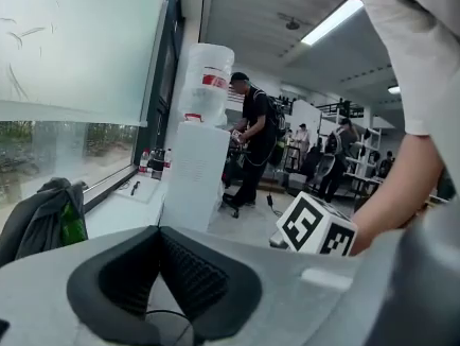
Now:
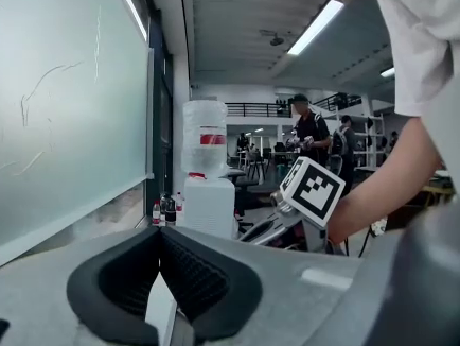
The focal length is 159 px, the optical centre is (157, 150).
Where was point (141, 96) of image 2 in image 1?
[147, 40]
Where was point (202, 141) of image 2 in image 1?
[205, 81]
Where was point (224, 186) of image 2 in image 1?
[219, 131]
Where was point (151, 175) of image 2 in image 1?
[144, 123]
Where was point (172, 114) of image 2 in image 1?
[174, 76]
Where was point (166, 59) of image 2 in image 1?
[179, 21]
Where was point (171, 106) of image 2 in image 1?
[175, 68]
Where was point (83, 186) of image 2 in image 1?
[73, 89]
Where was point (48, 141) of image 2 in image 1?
[49, 22]
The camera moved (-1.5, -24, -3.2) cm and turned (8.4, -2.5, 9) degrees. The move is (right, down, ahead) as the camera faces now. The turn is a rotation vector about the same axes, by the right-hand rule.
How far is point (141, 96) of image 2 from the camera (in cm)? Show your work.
In image 1: (147, 40)
Lens distortion: too large to triangulate
Depth by eye ≈ 130.1 cm
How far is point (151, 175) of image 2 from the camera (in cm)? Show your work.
In image 1: (144, 123)
Lens distortion: small
With the camera's turn undone = (144, 123) rotated by (-8.4, 2.5, -9) degrees = (149, 148)
Shift in y = 148 - 175 = -27 px
Pixels from centre = 148 - 150 = -2 px
Depth = (focal length × move down - pixels from centre × move ahead) / shift = (159 × (-24) - (-2) × (-3.2)) / (-27) = (-3816 - 6.4) / (-27) = -3822.4 / (-27) = 141.6 cm
